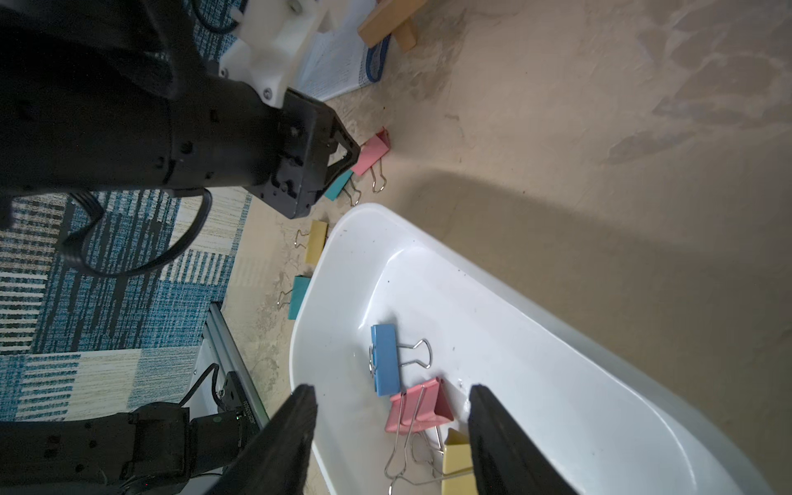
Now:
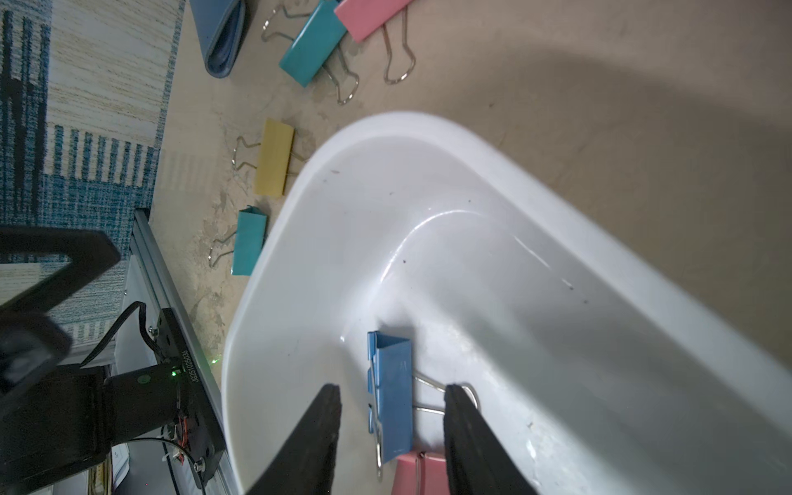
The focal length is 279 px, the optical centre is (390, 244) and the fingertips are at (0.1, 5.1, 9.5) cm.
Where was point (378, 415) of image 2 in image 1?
[377, 376]
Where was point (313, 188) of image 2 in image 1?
[335, 240]
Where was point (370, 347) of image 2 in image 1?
[372, 334]
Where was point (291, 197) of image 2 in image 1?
[324, 250]
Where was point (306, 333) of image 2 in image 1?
[335, 331]
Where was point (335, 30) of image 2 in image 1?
[348, 172]
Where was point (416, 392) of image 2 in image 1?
[400, 356]
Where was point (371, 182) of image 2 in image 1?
[361, 235]
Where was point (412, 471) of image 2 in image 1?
[399, 404]
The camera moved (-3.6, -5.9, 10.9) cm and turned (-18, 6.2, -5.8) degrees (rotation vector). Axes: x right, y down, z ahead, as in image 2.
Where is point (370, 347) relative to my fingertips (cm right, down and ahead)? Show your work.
In image 1: (372, 334)
Lens distortion: small
Corrected for the turn = (372, 334) rotated by (18, -6.2, 5.8) degrees = (338, 240)
Disparity in y = 240 - 347 = -107 px
Pixels from centre = 240 - 244 = -4 px
Depth = (focal length * move down - pixels from centre * move ahead) / disparity = (279 * (-5.9) - (-4) * 10.9) / (-107) = (-1646.1 - (-43.6)) / (-107) = -1602.5 / (-107) = 15.0 cm
Right of the camera ~ -1.1 cm
Down from the camera ~ 5.2 cm
Offset = (right, down, depth) - fingertips = (-1.1, 5.2, 15.0) - (0.1, 5.1, 9.5) = (-1.2, 0.1, 5.5) cm
Between the fingers? no
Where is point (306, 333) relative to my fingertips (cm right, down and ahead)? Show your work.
In image 1: (335, 331)
Lens distortion: small
Corrected for the turn = (335, 331) rotated by (18, -6.2, 5.8) degrees = (302, 235)
Disparity in y = 235 - 333 = -98 px
Pixels from centre = 235 - 244 = -9 px
Depth = (focal length * move down - pixels from centre * move ahead) / disparity = (279 * (-5.9) - (-9) * 10.9) / (-98) = (-1646.1 - (-98.1)) / (-98) = -1548 / (-98) = 15.8 cm
Right of the camera ~ -4.8 cm
Down from the camera ~ 4.7 cm
Offset = (right, down, depth) - fingertips = (-4.8, 4.7, 15.8) - (0.1, 5.1, 9.5) = (-4.9, -0.4, 6.3) cm
Between the fingers? no
